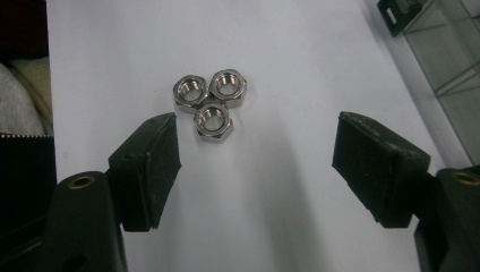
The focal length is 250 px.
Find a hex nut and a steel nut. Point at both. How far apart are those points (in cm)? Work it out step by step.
Hex nut: pixel (212, 110), depth ≈ 14.5 cm
Steel nut: pixel (229, 82), depth ≈ 15.2 cm
Gap in the image plane ≈ 2.1 cm
Depth gap = 15.2 − 14.5 = 0.7 cm
Total distance = √(gap in the image plane² + depth gap²) = √(2.1² + 0.7²) = 2.2 cm
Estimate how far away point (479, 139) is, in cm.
13.1
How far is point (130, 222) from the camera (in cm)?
7.3
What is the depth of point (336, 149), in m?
0.099
